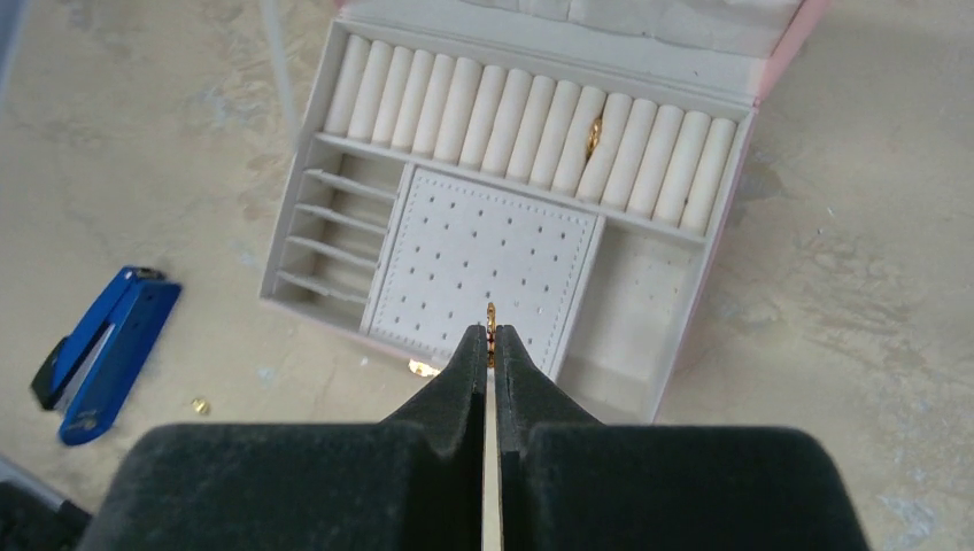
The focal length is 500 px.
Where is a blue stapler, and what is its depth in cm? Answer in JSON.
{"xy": [86, 375], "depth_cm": 38.1}
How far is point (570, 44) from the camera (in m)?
0.25
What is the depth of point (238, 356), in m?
0.38
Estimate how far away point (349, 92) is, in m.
0.28
